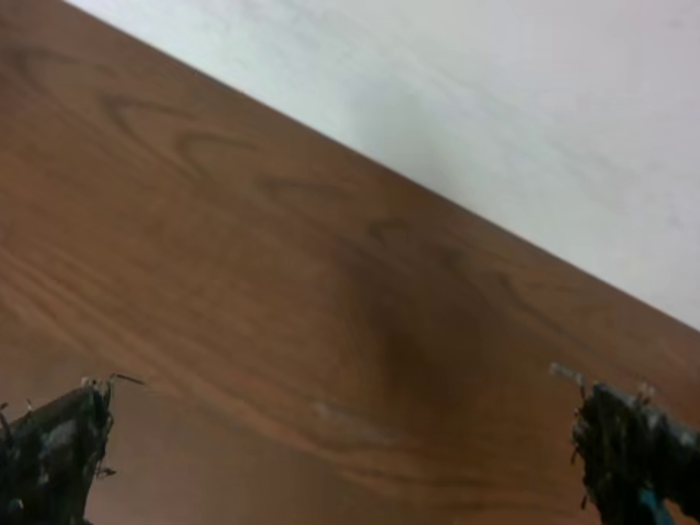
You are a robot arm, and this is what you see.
The surface at (445, 180) is further than the surface at (133, 416) by how much? In cm, please. Answer: Close to 18.7 cm.
Tell me the distance from the camera to the surface at (35, 83). In cm, please. Answer: About 50.1 cm from the camera.
Find the depth of the surface at (404, 114). In cm, please. Answer: It's 52.8 cm away.
Depth estimate for the surface at (235, 180), please. In cm, please. Answer: Its depth is about 52.8 cm.
Length of the straight line joining the surface at (276, 365) and the surface at (133, 416)? In cm, please. Answer: I get 13.2 cm.
